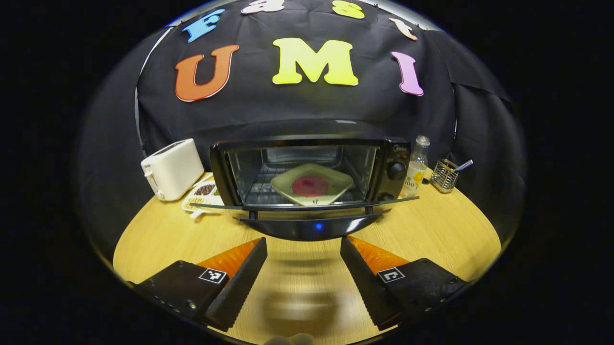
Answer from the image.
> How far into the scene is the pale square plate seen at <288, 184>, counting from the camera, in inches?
12.0 inches
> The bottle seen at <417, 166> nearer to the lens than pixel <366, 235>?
no
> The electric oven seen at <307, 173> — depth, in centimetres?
34.1 centimetres
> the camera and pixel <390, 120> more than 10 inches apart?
yes
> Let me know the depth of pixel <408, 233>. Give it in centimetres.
23.5 centimetres
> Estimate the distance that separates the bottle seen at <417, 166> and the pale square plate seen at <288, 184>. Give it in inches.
11.7 inches
